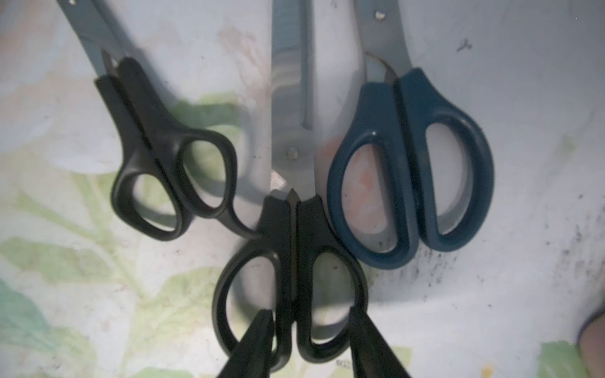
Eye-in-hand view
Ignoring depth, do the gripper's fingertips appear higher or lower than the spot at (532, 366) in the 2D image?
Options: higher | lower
higher
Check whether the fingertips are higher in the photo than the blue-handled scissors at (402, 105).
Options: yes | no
no
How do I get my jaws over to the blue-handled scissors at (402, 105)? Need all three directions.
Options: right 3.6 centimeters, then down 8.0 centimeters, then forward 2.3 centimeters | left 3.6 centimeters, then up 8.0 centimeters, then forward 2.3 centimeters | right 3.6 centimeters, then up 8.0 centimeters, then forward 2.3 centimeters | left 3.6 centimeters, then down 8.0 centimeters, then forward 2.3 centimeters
right 3.6 centimeters, then up 8.0 centimeters, then forward 2.3 centimeters
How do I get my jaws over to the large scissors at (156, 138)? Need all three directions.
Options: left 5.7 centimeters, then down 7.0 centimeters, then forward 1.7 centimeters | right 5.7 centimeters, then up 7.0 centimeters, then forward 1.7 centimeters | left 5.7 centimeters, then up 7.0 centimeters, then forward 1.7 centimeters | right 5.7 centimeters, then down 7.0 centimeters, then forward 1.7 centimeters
left 5.7 centimeters, then up 7.0 centimeters, then forward 1.7 centimeters
